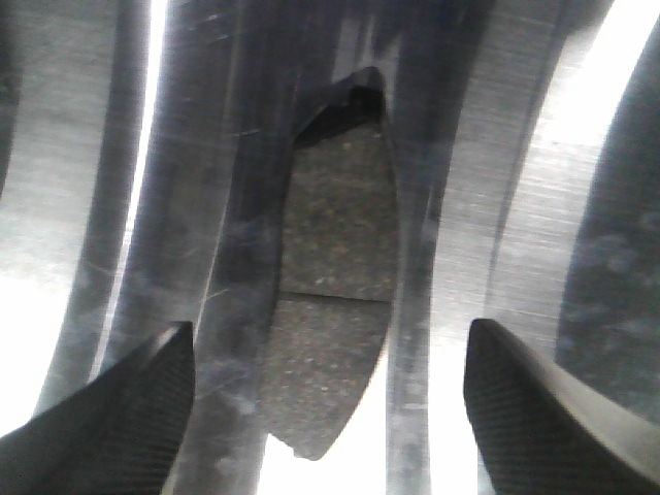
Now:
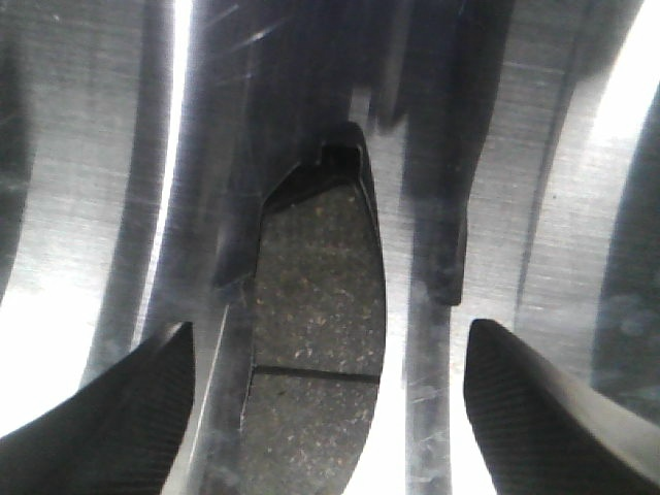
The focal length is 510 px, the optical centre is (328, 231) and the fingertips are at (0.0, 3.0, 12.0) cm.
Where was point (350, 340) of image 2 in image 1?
[368, 268]
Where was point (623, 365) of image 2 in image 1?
[607, 300]
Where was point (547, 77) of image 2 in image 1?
[538, 29]
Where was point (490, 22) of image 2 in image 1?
out of view
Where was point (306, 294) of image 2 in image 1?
[331, 224]
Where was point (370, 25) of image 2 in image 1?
out of view
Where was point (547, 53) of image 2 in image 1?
[538, 7]
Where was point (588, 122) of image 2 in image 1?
[574, 73]
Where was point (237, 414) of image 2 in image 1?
[255, 344]
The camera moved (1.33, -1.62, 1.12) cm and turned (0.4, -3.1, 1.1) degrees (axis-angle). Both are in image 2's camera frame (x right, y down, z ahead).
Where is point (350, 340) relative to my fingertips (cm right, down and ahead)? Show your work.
In image 1: (368, 268)
Lens distortion: small
With the camera's turn undone = (368, 268) rotated by (-0.4, 3.1, -1.1) degrees = (397, 271)
Shift in y = 271 − 340 = -69 px
Pixels from centre = 271 − 231 = 40 px
Depth = (focal length × move down − pixels from centre × move ahead) ÷ shift = (510 × (-1.62) − 40 × 1.12) ÷ (-69) = (-826.2 − 44.8) ÷ (-69) = -871 ÷ (-69) = 12.6 cm
Right of the camera = (x − centre x) × depth ÷ focal length = (350 − 328) × 12.6 ÷ 510 = 0.5 cm
Down from the camera = (y − centre y) × depth ÷ focal length = (340 − 231) × 12.6 ÷ 510 = 2.7 cm
Offset = (right, down, depth) − fingertips = (0.5, 2.7, 12.6) − (0.0, 3.0, 12.0) = (0.5, -0.3, 0.6) cm
Is that point where the fingertips would close? maybe
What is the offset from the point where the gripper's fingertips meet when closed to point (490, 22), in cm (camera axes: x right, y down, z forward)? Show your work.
In image 1: out of view, so can't triangulate
Estimated depth ≈ 12.0 cm
Right of the camera = (x − centre x) × depth ÷ focal length = (490 − 328) × 12.0 ÷ 510 = 3.8 cm
Down from the camera = (y − centre y) × depth ÷ focal length = (22 − 231) × 12.0 ÷ 510 = -4.9 cm
Offset = (right, down, depth) − fingertips = (3.8, -4.9, 12.0) − (0.0, 3.0, 12.0) = (3.8, -7.9, 0.0) cm
Is that point where the fingertips would close? no
